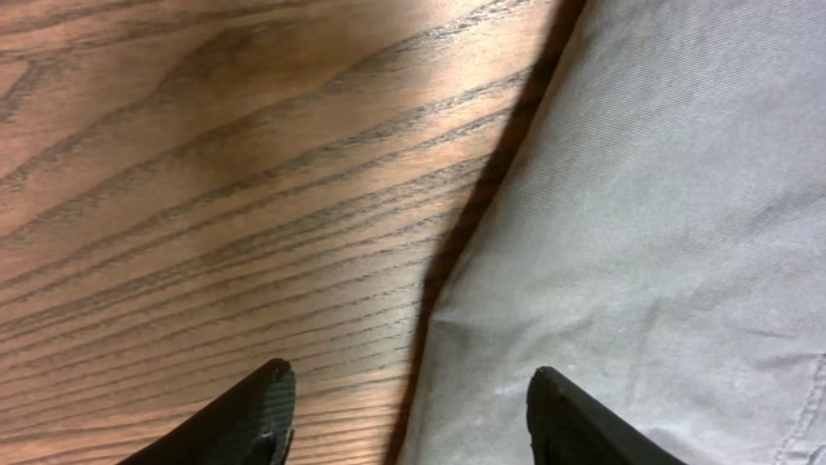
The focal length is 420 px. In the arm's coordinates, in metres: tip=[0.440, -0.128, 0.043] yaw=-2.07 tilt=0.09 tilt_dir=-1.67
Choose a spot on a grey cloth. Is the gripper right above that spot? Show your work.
Grey cloth: pixel (638, 279)
Going straight down, the gripper lands at: (399, 273)
Gap right in the image ≈ 0.086 m
Gap up in the image ≈ -0.005 m
Image right, in the arm's axes = (cos(yaw), sin(yaw)) = (cos(-2.07), sin(-2.07)) = (-0.479, -0.878)
Image up, in the arm's axes = (-sin(yaw), cos(yaw)) = (0.878, -0.479)
Move = gap right · image right + gap up · image up = 0.086 · (-0.479, -0.878) + (-0.005) · (0.878, -0.479) = (-0.046, -0.073) m
New position = tip + move = (0.440, -0.128) + (-0.046, -0.073) = (0.394, -0.201) m
Distance to move = √((-0.046)² + (-0.073)²) = 0.086 m
Lined up (within 0.02 m)? 0.086 ≥ 0.02, so no
